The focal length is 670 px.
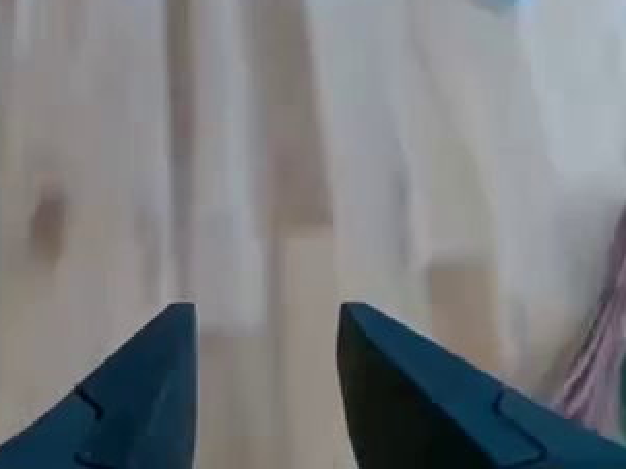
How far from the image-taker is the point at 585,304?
0.387 meters

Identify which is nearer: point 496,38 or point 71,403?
point 71,403

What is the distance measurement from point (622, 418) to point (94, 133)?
314mm

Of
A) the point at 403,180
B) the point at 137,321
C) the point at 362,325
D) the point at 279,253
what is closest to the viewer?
the point at 362,325

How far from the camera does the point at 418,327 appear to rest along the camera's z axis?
0.362 m

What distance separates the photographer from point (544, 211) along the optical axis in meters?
0.400

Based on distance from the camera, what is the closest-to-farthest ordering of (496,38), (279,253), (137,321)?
(137,321) → (279,253) → (496,38)

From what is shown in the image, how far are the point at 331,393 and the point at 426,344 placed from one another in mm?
258

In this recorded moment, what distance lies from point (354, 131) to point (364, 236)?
0.064 meters

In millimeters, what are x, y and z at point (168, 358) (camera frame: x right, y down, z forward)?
(-18, 15, 81)

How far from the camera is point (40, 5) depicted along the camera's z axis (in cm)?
37.5

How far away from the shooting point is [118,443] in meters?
0.061

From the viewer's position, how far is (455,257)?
380 millimetres

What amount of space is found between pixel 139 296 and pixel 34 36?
169 mm

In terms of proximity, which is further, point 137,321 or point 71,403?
point 137,321

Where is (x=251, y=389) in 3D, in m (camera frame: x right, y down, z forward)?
(-0.032, 0.077, 0.333)

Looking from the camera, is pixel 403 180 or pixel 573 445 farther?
pixel 403 180

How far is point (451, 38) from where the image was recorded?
426 millimetres

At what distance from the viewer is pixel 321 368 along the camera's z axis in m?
0.344

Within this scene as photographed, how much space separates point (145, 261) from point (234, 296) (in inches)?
1.95

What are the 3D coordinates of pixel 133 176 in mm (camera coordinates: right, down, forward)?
(-98, -31, 354)

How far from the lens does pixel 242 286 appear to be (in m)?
0.349

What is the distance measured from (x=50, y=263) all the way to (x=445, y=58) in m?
0.262
